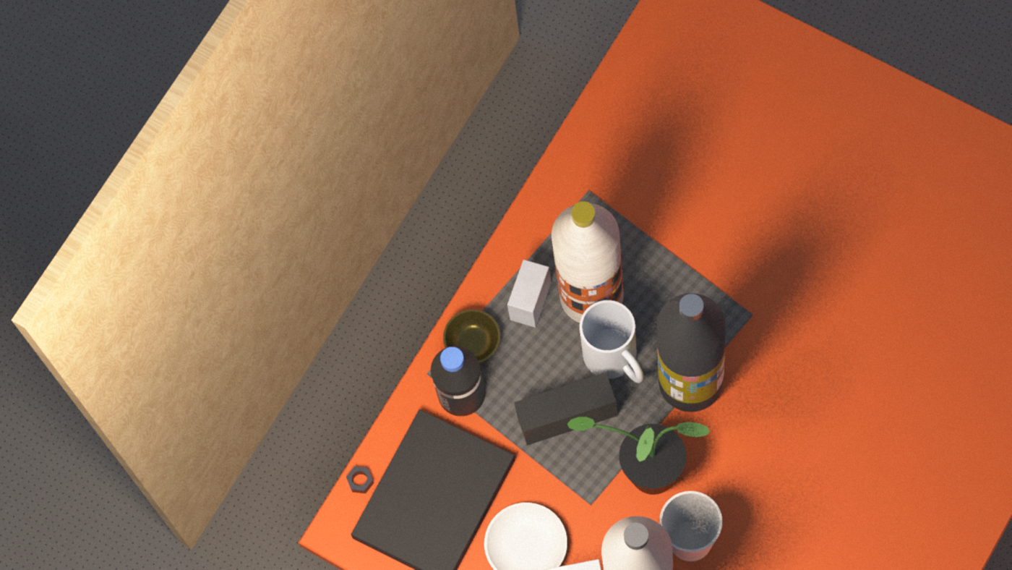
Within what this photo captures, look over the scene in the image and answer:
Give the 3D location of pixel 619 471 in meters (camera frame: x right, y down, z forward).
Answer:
(0.152, 0.251, 3.436)

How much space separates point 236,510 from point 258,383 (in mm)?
245

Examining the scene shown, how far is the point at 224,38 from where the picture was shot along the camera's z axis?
3.17 meters

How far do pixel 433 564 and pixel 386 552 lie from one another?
0.215ft

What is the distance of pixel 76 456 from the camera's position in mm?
4138

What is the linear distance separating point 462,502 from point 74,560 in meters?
0.93

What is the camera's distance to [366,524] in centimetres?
341.0

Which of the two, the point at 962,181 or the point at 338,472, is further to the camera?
the point at 338,472

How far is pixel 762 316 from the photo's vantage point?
137.79 inches

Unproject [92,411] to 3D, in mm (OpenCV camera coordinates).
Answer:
(-549, 168, 3382)

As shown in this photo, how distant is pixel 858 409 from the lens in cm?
344.6

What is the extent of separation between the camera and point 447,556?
3.39 metres

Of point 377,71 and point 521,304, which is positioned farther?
point 377,71

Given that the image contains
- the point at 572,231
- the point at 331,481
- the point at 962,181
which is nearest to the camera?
the point at 572,231

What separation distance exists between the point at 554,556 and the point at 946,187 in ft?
2.48

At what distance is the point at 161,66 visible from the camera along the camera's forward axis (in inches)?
171.89

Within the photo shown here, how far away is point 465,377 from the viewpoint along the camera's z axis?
3.37m

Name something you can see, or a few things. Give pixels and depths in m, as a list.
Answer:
- bottle (637, 545): 3.084 m
